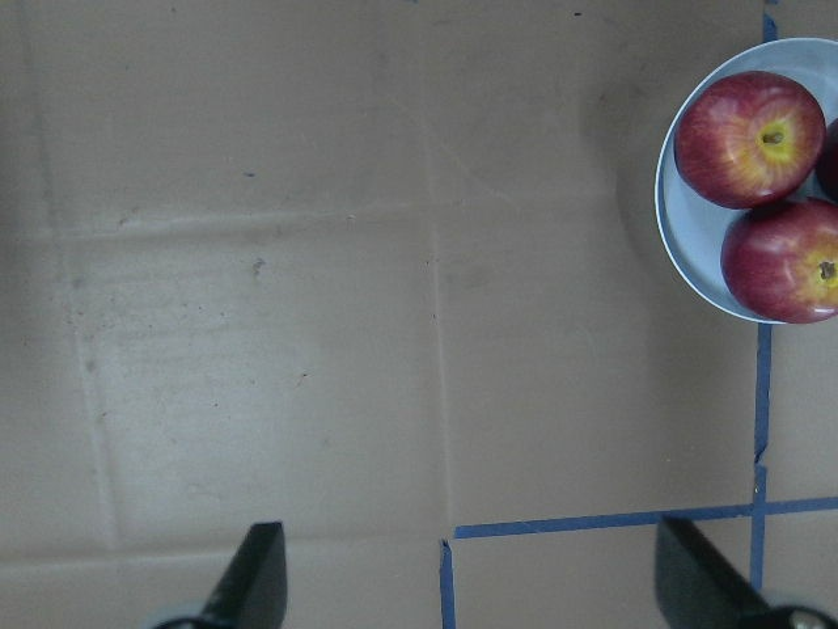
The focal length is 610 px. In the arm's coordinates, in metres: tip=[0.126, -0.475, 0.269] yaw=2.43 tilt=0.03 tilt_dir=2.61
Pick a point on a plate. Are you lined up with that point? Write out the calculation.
Plate: at (694, 223)
Where the gripper would land: (432, 360)
Gap right in the picture ≈ 0.177 m
Gap up in the picture ≈ 0.092 m
Picture right, in the arm's axes = (cos(yaw), sin(yaw)) = (cos(2.43), sin(2.43)) = (-0.757, 0.653)
Picture up, in the arm's axes = (-sin(yaw), cos(yaw)) = (-0.653, -0.757)
Move = gap right × picture right + gap up × picture up = 0.177 × (-0.757, 0.653) + 0.092 × (-0.653, -0.757) = (-0.194, 0.046) m
Target = tip + move = (0.126, -0.475) + (-0.194, 0.046) = (-0.068, -0.429) m
Distance to move = √((-0.194)² + 0.046²) = 0.199 m
Lined up (within 0.02 m)? 0.199 ≥ 0.02, so no
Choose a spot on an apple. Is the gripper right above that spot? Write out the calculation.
Apple: at (749, 138)
Where the gripper would land: (432, 360)
Gap right in the picture ≈ 0.177 m
Gap up in the picture ≈ 0.136 m
Picture right, in the arm's axes = (cos(yaw), sin(yaw)) = (cos(2.43), sin(2.43)) = (-0.757, 0.653)
Picture up, in the arm's axes = (-sin(yaw), cos(yaw)) = (-0.653, -0.757)
Move = gap right × picture right + gap up × picture up = 0.177 × (-0.757, 0.653) + 0.136 × (-0.653, -0.757) = (-0.223, 0.013) m
Target = tip + move = (0.126, -0.475) + (-0.223, 0.013) = (-0.097, -0.462) m
Distance to move = √((-0.223)² + 0.013²) = 0.223 m
Lined up (within 0.02 m)? 0.223 ≥ 0.02, so no
